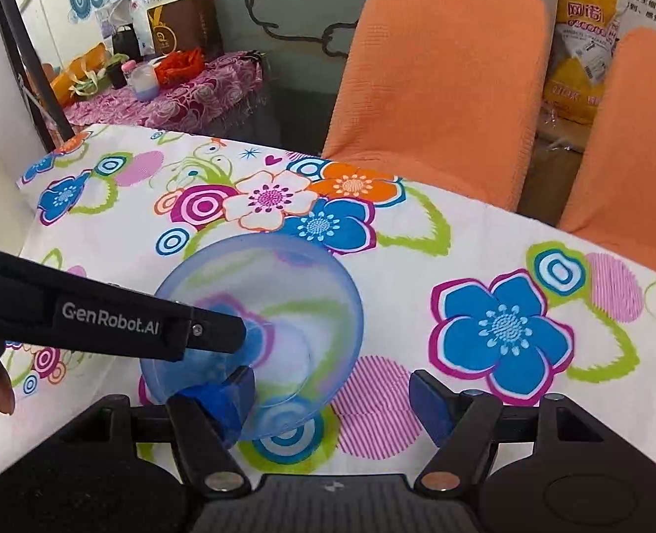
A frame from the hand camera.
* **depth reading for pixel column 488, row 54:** 48 cm
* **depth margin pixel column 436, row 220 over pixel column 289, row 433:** 8 cm
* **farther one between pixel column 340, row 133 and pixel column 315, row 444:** Pixel column 340, row 133
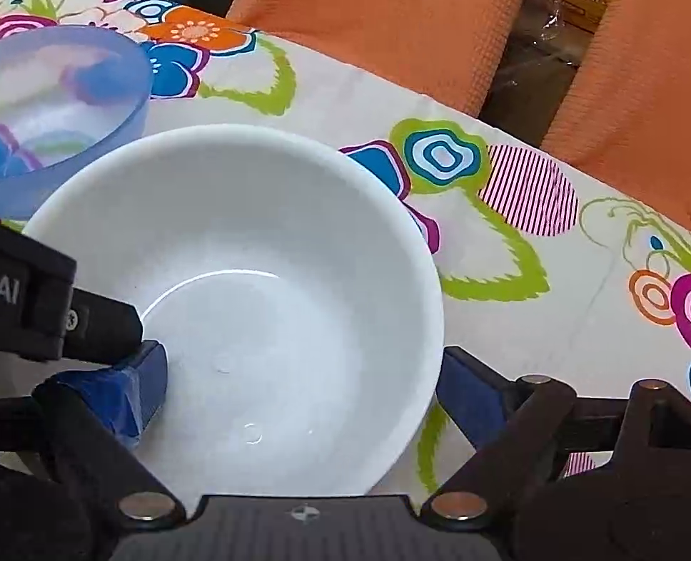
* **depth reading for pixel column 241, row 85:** 25 cm
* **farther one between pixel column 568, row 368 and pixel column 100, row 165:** Pixel column 568, row 368
